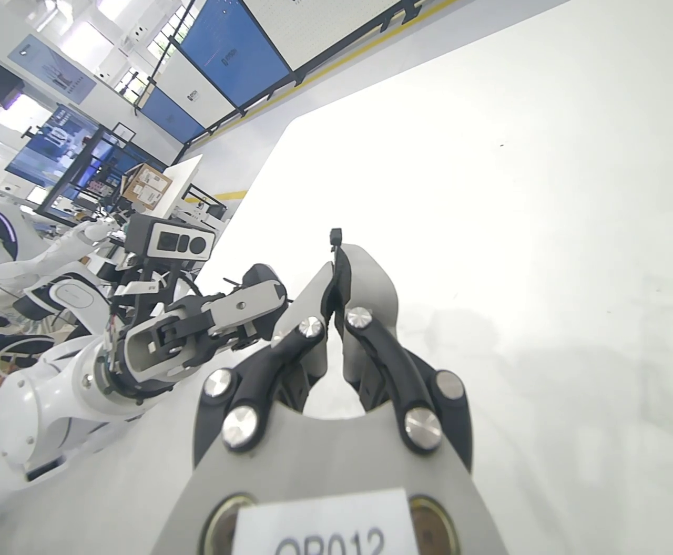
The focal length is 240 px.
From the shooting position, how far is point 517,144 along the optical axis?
25.6 cm

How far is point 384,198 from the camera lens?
0.333 m

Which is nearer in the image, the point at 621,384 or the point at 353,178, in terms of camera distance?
the point at 621,384

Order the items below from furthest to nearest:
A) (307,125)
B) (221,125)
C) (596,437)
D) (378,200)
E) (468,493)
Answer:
(221,125) > (307,125) > (378,200) > (596,437) > (468,493)

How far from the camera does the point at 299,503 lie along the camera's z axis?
0.154 feet

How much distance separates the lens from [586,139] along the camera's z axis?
0.718 ft

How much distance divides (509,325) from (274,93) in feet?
12.147

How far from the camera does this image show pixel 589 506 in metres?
0.129

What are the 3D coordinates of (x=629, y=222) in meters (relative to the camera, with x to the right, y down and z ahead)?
(0.210, -0.029, 0.176)

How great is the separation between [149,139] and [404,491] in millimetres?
5456

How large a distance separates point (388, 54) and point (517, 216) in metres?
2.296

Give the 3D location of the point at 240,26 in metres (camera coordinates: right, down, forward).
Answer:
(-1.094, -2.323, 2.316)

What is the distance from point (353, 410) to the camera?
9.06 inches

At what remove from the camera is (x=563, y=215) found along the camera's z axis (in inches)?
7.98

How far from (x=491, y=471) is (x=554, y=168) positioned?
259 mm

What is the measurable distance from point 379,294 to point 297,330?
0.037m

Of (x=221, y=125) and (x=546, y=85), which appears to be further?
(x=221, y=125)

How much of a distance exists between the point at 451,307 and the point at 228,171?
3.231 m

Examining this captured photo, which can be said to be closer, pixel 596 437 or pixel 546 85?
pixel 596 437

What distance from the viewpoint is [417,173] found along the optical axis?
0.320 meters

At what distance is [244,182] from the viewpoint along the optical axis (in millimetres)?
2414

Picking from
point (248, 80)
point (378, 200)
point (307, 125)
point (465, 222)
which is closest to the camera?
point (465, 222)

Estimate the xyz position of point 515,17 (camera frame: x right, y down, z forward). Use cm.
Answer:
(91.6, -135.9, 130.0)
